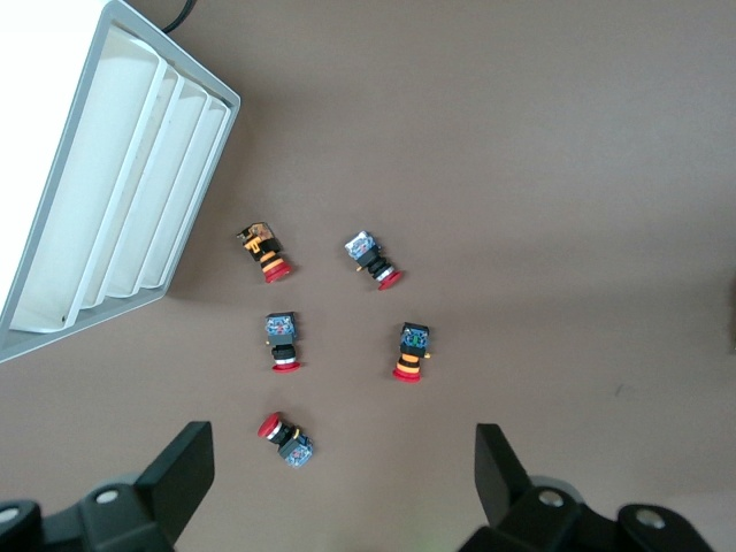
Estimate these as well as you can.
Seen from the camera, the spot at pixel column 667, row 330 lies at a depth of 24.2 inches.
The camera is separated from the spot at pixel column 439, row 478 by 25.6 inches.
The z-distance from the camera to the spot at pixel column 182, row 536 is 26.4 inches.
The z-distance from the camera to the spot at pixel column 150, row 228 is 19.7 inches.
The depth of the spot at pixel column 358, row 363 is 24.6 inches.
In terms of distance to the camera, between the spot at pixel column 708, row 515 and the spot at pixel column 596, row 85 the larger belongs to the spot at pixel column 708, row 515.
